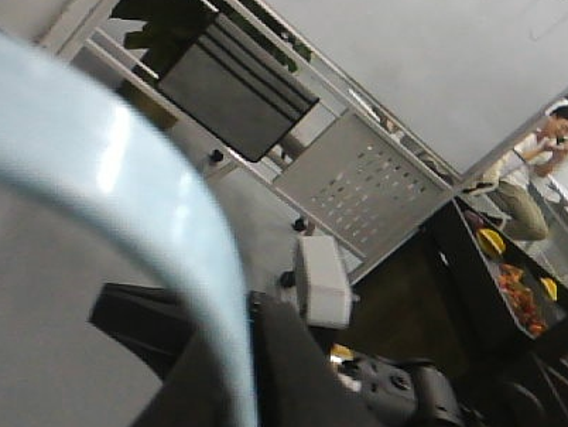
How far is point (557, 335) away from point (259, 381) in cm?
168.3

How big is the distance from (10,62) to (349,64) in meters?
1.988

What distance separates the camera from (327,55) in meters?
1.991

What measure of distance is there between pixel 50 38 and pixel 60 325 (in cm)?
98.5

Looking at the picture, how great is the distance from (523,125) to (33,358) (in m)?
1.489

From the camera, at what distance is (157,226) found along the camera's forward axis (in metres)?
0.078

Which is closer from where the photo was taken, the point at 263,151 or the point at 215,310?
the point at 215,310

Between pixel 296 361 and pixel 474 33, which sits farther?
pixel 474 33

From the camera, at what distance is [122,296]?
1.400 feet

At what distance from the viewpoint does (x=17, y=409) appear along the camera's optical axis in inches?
57.45

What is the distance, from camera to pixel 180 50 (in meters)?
2.036

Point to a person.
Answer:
(534,157)

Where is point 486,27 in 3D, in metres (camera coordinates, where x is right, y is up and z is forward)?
(0.551, 0.508, 1.921)

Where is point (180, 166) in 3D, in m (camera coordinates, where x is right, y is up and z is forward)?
(-0.013, 0.006, 0.088)

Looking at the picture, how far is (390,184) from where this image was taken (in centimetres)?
230.2

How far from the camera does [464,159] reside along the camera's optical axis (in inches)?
84.84

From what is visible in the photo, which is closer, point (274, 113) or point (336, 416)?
point (336, 416)

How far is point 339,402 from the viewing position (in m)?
0.087

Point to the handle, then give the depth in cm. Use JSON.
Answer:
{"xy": [96, 150], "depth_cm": 7.4}
